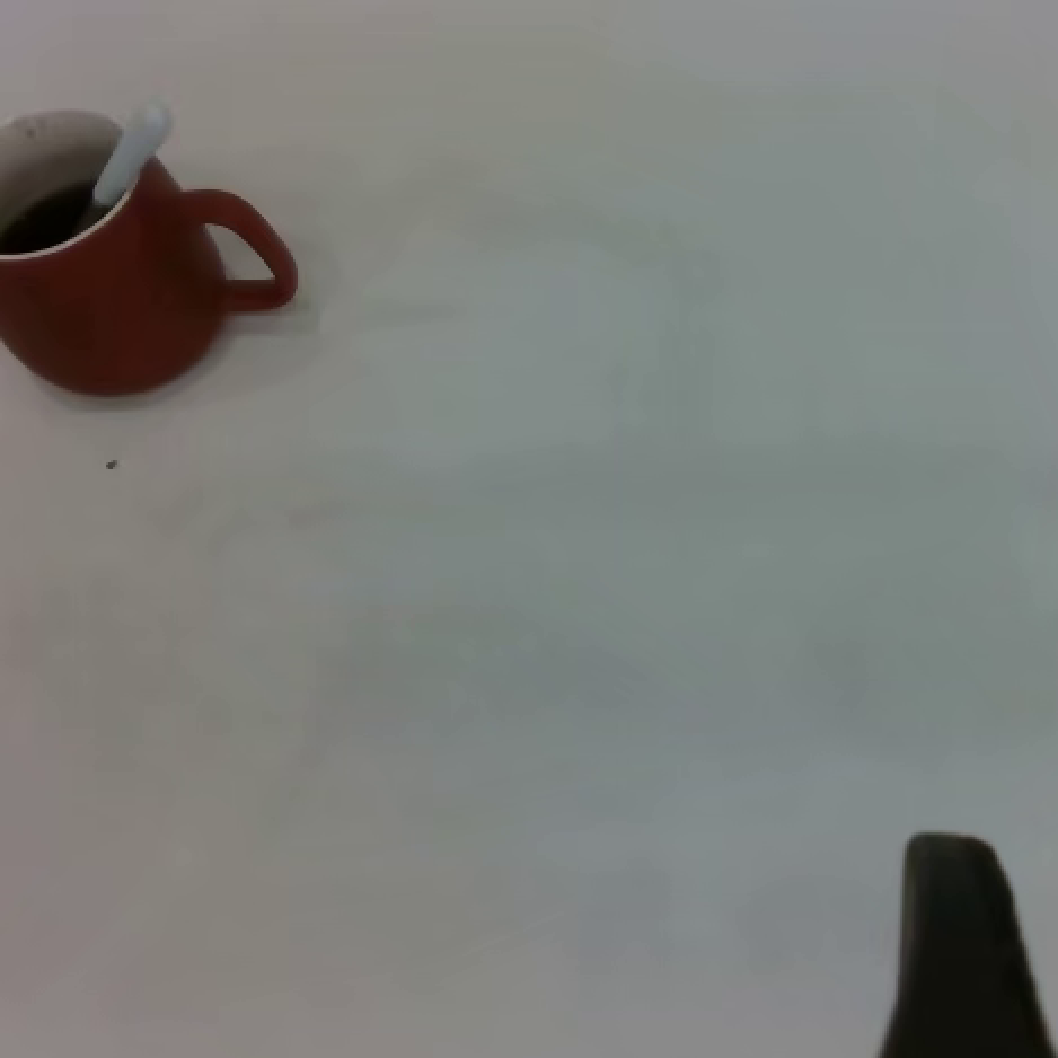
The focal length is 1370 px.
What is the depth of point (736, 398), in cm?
58.4
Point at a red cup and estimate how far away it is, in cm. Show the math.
Position in the image: (113, 292)
Opposite edges: (150, 109), (150, 389)
Apparent size = 389 − 109 = 280 px
True size ≈ 11.6 cm
Depth = focal length × true size / apparent size = 1370 × 11.6 / 280 = 56.8 cm
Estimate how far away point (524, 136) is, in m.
0.661
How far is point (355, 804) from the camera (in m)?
0.498
